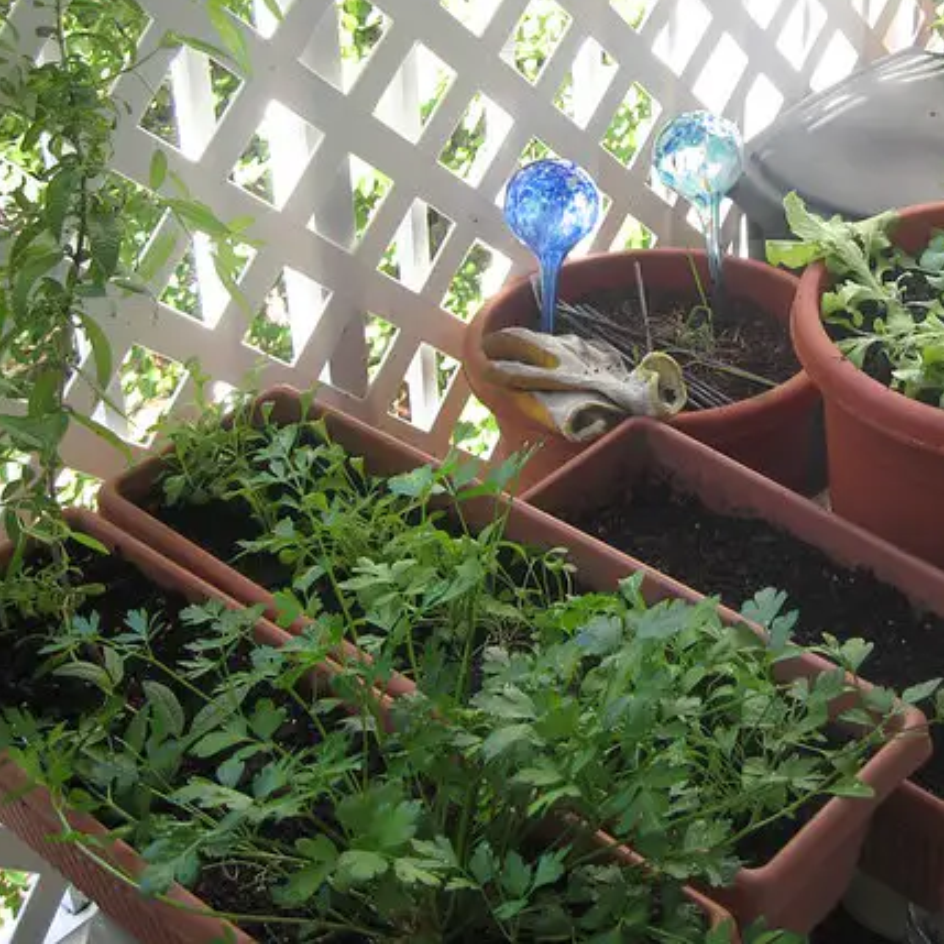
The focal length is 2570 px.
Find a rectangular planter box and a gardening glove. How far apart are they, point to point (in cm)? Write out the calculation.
Rectangular planter box: at (909, 815), depth ≈ 218.7 cm
Gardening glove: at (582, 381), depth ≈ 257.8 cm
Gap in the image plane ≈ 46.7 cm
Depth gap = 257.8 - 218.7 = 39.1 cm
Total distance = sqrt(gap in the image plane^2 + depth gap^2) = sqrt(46.7^2 + 39.1^2) = 60.9 cm
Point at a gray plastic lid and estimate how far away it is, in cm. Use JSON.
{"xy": [894, 137], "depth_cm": 299.5}
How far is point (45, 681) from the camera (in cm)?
224.1
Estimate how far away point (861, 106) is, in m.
3.06
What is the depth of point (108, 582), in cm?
233.8
